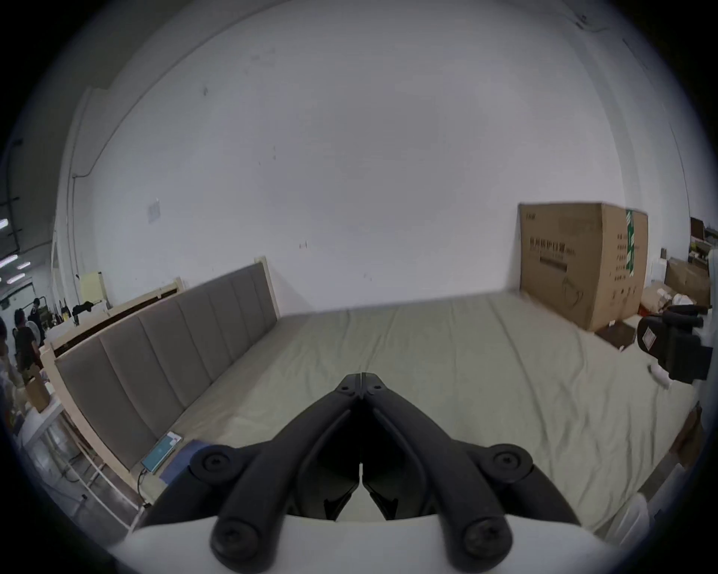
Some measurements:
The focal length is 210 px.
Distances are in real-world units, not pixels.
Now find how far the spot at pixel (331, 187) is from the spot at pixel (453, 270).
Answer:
Roughly 31.4 in.
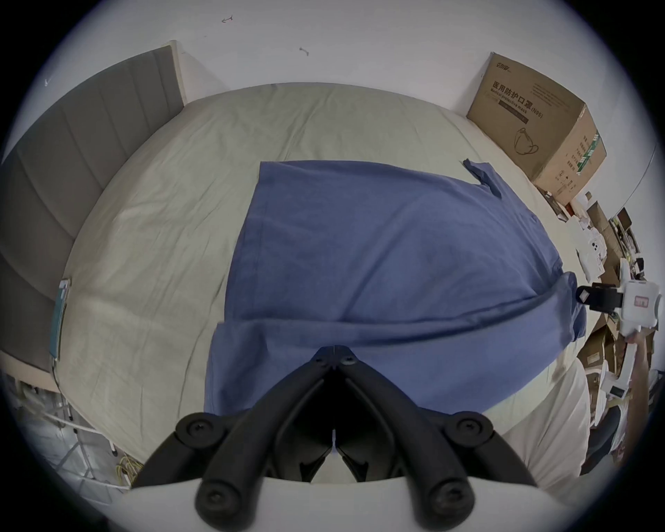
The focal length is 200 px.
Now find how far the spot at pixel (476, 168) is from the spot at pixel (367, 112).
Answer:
Roughly 12.9 in.
